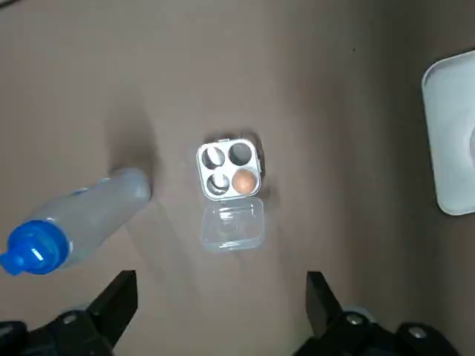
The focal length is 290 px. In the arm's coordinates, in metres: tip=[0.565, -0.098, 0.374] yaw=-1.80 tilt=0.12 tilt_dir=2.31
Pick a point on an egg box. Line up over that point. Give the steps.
Egg box: pixel (228, 169)
Spot straight below the gripper: (251, 165)
Error right in the image ≈ -0.040 m
Error up in the image ≈ -0.007 m
Image right, in the arm's axes = (cos(yaw), sin(yaw)) = (cos(-1.80), sin(-1.80)) = (-0.227, -0.974)
Image up, in the arm's axes = (-sin(yaw), cos(yaw)) = (0.974, -0.227)
Move = error right · image right + error up · image up = -0.040 · (-0.227, -0.974) + (-0.007) · (0.974, -0.227) = (0.002, 0.041) m
New position = tip + move = (0.565, -0.098) + (0.002, 0.041) = (0.567, -0.057) m
Distance to move = √(0.002² + 0.041²) = 0.041 m
Lined up already (within 0.02 m)? 0.041 ≥ 0.02, so no
